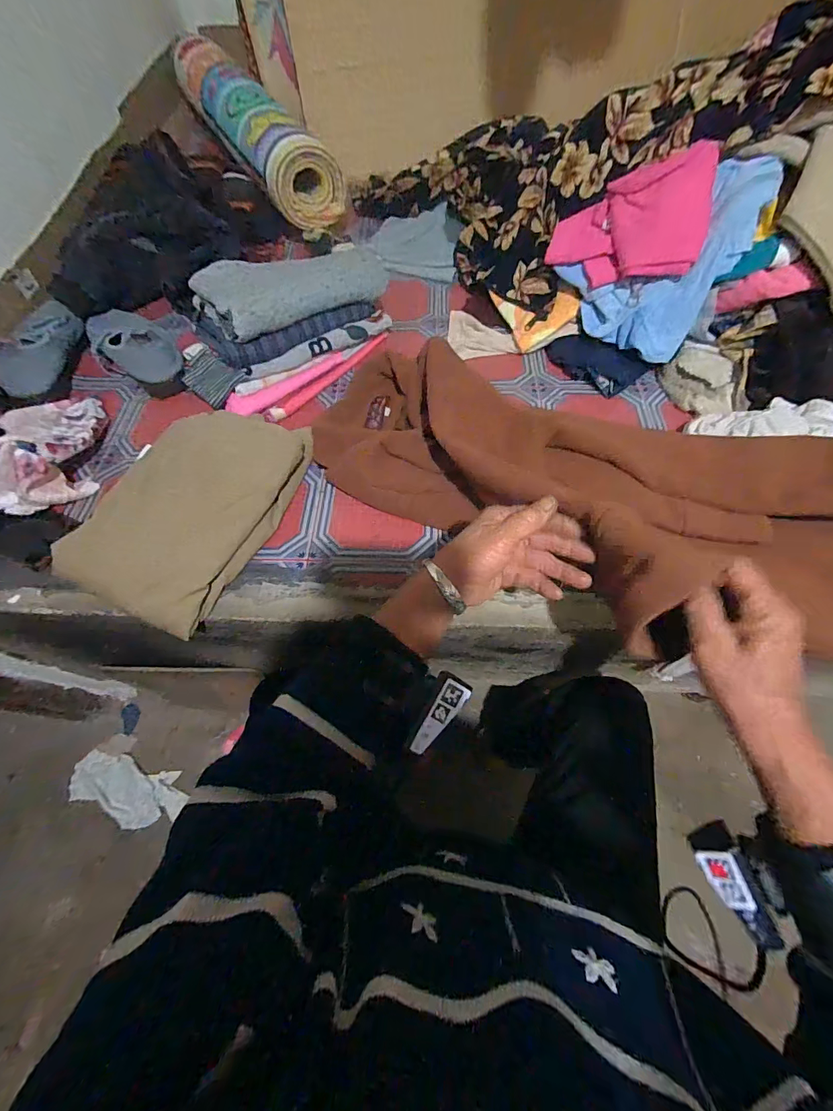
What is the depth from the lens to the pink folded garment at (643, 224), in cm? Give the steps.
Edges: (544, 257), (714, 183)
Actual size parallel to the image plane: about 26.7 cm
Size in the image = sqrt((714 - 544)^2 + (257 - 183)^2) = 185 px
Focal length: about 420 px
Distance from the camera = focal length * actual size / size in the image = 420 * 26.7 / 185 = 60.6 cm
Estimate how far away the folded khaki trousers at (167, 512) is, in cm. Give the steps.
Edges: (260, 417), (110, 606)
Actual size parallel to the image plane: about 30.6 cm
Size in the image = sqrt((260 - 110)^2 + (606 - 417)^2) = 241 px
Distance from the camera = focal length * actual size / size in the image = 420 * 30.6 / 241 = 53.3 cm
